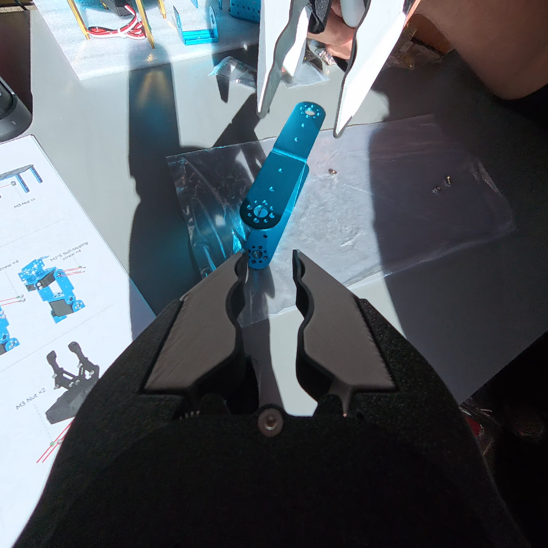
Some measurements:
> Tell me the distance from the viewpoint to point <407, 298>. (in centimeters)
18.9 centimeters.
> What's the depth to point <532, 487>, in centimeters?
20.1 centimeters.
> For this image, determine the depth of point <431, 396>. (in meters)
0.061 meters.
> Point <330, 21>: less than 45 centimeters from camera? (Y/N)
Y.
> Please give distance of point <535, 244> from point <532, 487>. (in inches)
8.6 inches.
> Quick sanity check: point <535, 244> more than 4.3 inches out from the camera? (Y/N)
Y.
